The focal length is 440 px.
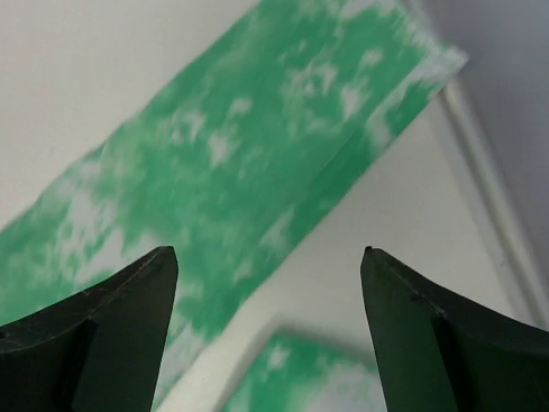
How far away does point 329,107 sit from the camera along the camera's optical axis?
337 mm

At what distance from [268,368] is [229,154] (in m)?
0.165

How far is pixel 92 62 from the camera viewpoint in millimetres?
323

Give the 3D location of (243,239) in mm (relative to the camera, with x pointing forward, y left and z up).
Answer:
(336, 24, -25)

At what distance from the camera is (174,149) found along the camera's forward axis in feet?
1.083

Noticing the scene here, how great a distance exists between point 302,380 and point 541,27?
0.293 m

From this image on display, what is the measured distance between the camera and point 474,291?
0.350 m

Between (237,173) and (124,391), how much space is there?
0.797 ft

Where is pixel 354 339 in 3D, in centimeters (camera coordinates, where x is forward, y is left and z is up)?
(34.5, -6.2, -10.3)

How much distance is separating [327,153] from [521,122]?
0.480ft

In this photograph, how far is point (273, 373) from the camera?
337 mm

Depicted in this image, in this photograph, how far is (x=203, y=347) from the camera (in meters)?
0.337

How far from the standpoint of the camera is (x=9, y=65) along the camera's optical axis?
1.048 feet

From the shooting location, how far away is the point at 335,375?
1.128ft

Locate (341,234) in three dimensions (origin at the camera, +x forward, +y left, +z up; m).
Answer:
(0.341, -0.052, -0.021)

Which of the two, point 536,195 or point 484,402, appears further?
point 536,195

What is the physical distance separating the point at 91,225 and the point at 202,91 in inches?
5.12

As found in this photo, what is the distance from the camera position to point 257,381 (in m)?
0.336

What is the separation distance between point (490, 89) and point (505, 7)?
6.8cm

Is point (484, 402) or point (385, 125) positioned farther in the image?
point (385, 125)

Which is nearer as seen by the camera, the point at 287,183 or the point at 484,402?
the point at 484,402
